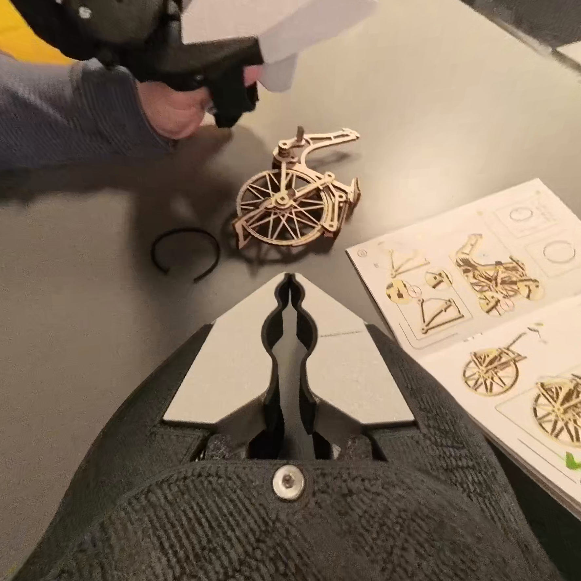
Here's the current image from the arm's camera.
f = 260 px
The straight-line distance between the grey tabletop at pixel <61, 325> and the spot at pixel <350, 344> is 19.2 cm.
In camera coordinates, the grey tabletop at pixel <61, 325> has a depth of 17.4 cm.
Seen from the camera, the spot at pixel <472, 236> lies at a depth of 19.2 cm.
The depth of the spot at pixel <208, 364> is 8.0 cm.
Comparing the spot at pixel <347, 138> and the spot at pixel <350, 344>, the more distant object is the spot at pixel <347, 138>.
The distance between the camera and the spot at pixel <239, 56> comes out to 14.3 cm.
